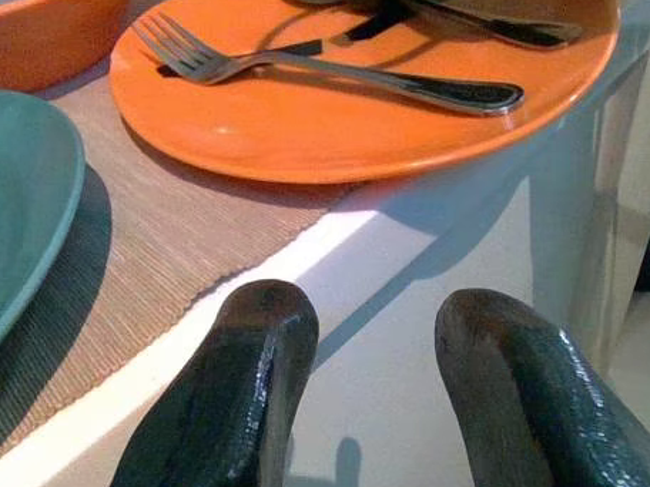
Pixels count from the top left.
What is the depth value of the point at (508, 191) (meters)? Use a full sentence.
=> The depth of the point at (508, 191) is 0.265 m.
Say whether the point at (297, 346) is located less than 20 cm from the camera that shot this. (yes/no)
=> yes
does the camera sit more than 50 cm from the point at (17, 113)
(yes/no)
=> no
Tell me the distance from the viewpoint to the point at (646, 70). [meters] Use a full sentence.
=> Along the camera's viewing axis, the point at (646, 70) is 0.315 m out.
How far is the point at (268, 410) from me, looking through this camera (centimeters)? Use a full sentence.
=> The distance between the lens and the point at (268, 410) is 6.8 cm.
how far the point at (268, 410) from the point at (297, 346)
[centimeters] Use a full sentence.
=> From the point at (268, 410) to the point at (297, 346) it is 2.0 cm.
